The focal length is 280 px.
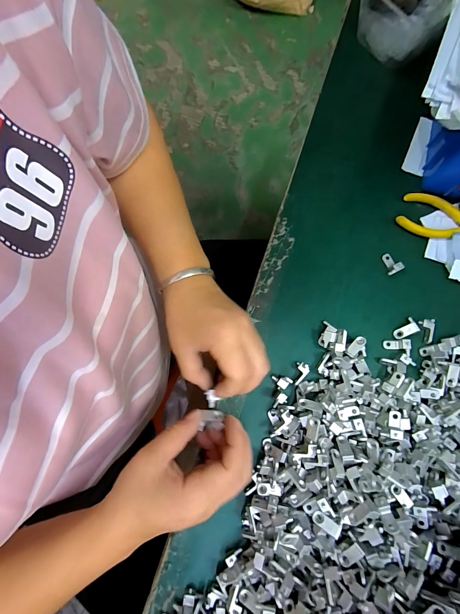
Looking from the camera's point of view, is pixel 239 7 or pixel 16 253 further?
pixel 239 7

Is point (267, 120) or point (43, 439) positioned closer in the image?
point (43, 439)

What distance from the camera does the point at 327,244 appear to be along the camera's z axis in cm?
31.8

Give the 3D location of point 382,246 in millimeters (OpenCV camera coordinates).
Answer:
(167, -65, 315)

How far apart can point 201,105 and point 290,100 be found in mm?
384

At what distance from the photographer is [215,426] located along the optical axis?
251 millimetres

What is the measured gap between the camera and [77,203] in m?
0.164

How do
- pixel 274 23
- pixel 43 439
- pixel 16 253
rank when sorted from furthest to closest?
pixel 274 23 > pixel 43 439 > pixel 16 253

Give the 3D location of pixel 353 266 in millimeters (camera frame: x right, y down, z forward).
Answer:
(133, -43, 309)

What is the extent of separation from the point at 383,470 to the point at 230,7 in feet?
6.603

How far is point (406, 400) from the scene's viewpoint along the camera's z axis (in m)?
0.259

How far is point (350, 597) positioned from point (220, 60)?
1.759m

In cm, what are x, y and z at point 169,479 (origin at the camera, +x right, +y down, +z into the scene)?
(-4.6, 13.0, 20.5)

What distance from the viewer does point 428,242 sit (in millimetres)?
312

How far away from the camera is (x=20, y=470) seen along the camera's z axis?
6.69 inches

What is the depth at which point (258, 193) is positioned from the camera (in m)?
1.155

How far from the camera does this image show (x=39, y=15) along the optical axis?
0.392ft

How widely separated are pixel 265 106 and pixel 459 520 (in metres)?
1.475

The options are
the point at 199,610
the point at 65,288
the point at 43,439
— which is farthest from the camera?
the point at 199,610

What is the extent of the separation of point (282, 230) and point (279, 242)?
0.015 meters

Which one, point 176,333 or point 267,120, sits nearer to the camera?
point 176,333

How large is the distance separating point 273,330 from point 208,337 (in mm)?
97

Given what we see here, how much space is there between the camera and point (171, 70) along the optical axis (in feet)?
4.411
